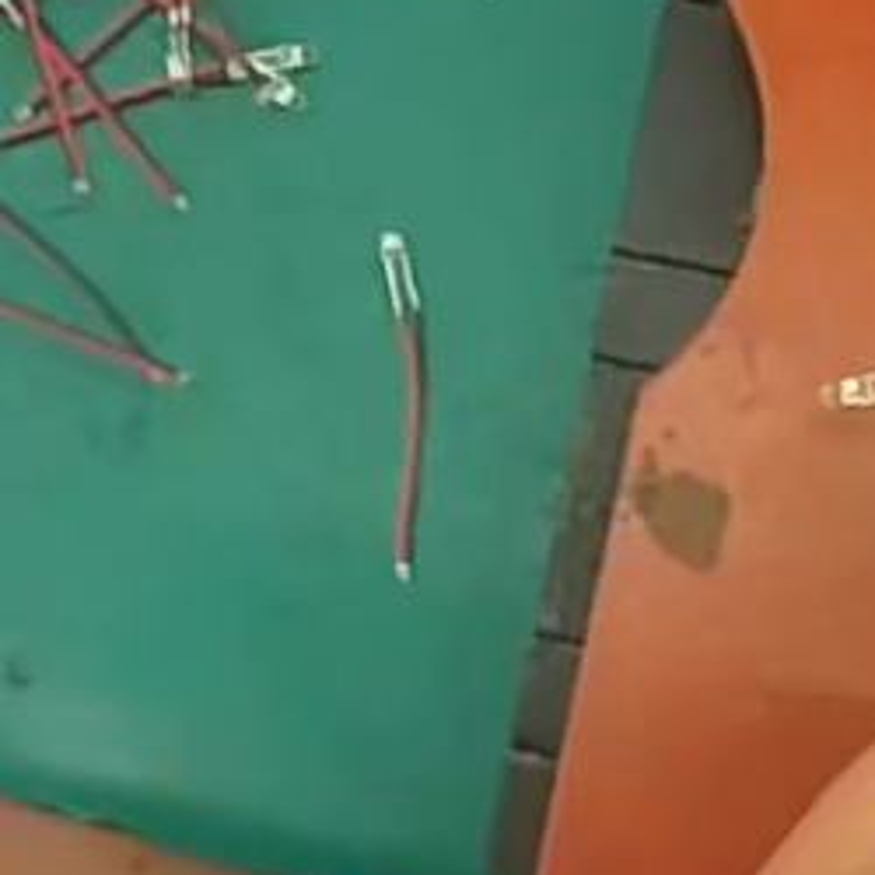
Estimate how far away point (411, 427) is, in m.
0.28
